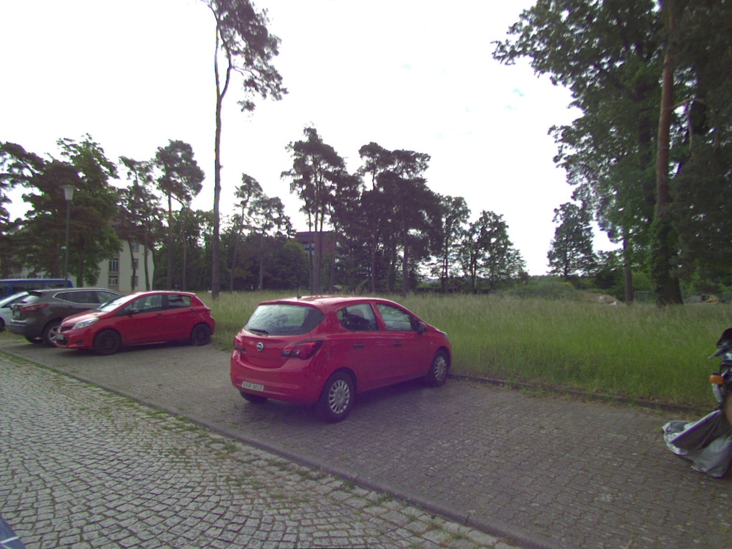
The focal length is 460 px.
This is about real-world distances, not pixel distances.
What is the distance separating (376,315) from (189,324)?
24.6 feet

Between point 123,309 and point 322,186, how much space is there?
134ft

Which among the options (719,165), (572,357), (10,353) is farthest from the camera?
(719,165)

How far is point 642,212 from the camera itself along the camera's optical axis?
80.7ft

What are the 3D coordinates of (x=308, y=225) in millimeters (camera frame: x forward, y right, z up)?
(58608, -7568, 6198)

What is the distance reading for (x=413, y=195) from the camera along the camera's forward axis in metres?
56.5

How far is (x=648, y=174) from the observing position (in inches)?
893

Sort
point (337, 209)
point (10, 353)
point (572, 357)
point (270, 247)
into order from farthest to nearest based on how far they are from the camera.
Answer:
point (270, 247) → point (337, 209) → point (10, 353) → point (572, 357)

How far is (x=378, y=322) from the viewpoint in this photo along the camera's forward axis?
20.2 feet

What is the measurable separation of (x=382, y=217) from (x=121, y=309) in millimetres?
46131

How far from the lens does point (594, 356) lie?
7.47m

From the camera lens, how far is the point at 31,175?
130 feet

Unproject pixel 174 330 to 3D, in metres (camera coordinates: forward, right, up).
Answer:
(11.68, -5.04, -1.43)

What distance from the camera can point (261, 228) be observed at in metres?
77.7

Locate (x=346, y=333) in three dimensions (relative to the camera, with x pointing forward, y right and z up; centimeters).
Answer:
(560, -25, -70)

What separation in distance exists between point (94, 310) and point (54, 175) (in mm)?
37027

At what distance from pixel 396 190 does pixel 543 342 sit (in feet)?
157

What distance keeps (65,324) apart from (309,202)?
45.4m

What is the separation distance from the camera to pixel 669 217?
22.2 meters

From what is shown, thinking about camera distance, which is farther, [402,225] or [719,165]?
[402,225]

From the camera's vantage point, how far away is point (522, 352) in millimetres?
8068

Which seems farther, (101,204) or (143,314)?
(101,204)

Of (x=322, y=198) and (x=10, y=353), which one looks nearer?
(x=10, y=353)
